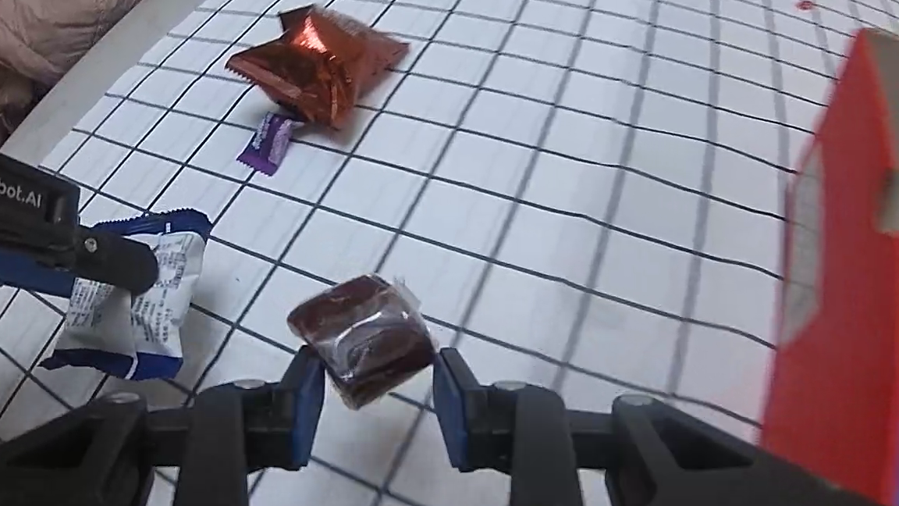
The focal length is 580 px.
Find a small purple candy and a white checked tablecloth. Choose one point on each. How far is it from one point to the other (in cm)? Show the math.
Small purple candy: pixel (268, 146), depth ≈ 33.1 cm
White checked tablecloth: pixel (588, 44), depth ≈ 36.2 cm
Difference across the image ≈ 21.9 cm
Depth difference = 36.2 - 33.1 = 3.1 cm
Distance = √(difference across the image² + depth difference²) = √(21.9² + 3.1²) = 22.1 cm
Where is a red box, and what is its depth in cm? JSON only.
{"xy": [837, 269], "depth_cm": 16.7}
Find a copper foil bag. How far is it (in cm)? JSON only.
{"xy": [321, 66], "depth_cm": 31.1}
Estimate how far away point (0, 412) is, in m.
0.247
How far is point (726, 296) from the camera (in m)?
0.236
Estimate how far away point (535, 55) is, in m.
0.360
